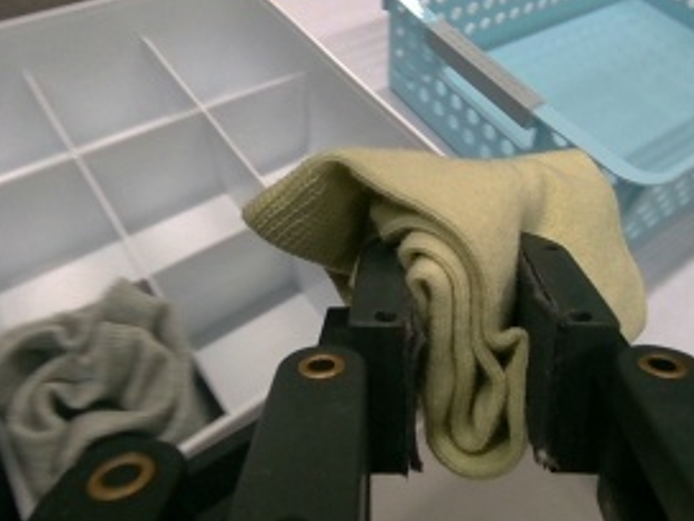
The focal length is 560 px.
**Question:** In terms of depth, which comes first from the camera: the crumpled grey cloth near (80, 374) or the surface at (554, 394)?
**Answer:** The surface at (554, 394)

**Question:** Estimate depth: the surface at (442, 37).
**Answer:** 27.9 cm

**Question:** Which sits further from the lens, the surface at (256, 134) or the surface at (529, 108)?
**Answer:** The surface at (256, 134)

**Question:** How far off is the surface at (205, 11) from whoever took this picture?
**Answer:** 32.3 cm

